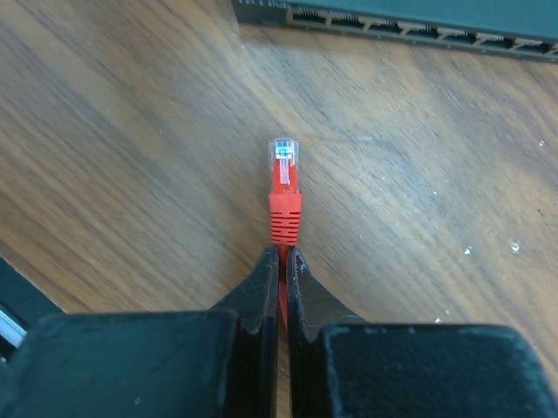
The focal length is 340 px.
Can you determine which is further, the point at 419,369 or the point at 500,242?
the point at 500,242

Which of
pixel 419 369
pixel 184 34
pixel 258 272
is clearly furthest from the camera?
pixel 184 34

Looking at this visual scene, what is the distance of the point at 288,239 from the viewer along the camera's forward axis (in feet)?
0.46

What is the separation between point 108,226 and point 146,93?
0.06 metres

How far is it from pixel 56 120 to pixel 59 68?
0.02m

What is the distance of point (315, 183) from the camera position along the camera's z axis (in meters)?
0.15

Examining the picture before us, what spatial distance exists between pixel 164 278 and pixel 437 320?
5.08 inches

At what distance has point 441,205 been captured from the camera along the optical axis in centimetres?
15.2

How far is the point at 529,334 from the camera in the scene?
163 millimetres

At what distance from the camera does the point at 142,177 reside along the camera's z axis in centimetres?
14.9

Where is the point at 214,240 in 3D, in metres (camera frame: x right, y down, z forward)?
(-0.032, 0.012, 0.154)

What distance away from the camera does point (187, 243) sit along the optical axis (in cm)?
15.4

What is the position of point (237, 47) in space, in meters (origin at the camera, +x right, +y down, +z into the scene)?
(-0.020, -0.069, 0.140)

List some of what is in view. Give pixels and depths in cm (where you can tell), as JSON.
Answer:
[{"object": "tabletop", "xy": [131, 131], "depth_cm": 14.6}, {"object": "switch port", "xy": [384, 24]}]

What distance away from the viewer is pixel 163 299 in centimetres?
15.9

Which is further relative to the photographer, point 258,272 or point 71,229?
point 71,229

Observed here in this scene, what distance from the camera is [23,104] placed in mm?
144

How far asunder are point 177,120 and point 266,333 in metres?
0.11
